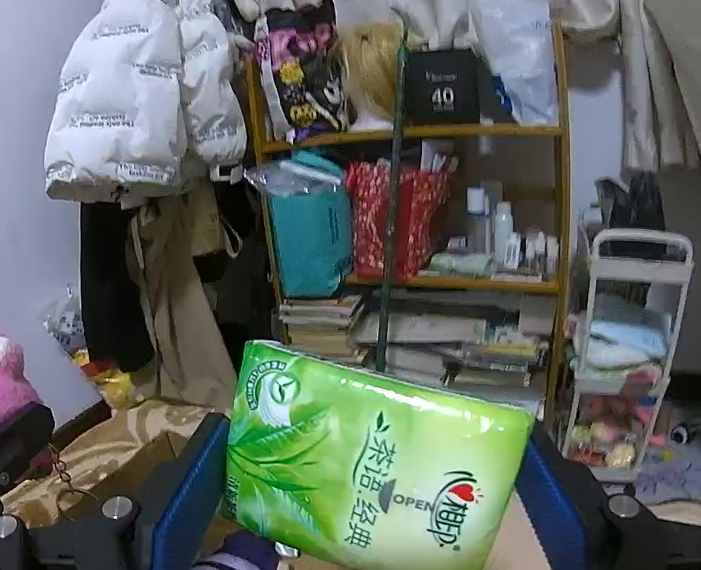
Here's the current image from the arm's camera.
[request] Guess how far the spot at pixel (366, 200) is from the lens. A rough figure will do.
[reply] I'd say 36 in.
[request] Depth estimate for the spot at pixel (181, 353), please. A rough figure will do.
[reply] Estimated at 44 in.
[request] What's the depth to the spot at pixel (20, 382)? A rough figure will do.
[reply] I'd say 5 in.
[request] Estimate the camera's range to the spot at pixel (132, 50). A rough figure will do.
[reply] 27 in, roughly.
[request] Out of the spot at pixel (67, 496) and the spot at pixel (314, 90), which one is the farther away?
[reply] the spot at pixel (314, 90)
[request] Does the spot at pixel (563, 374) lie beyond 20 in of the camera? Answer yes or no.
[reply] Yes.
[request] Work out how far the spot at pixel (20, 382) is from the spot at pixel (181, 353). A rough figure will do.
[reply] Straight line: 41 in.
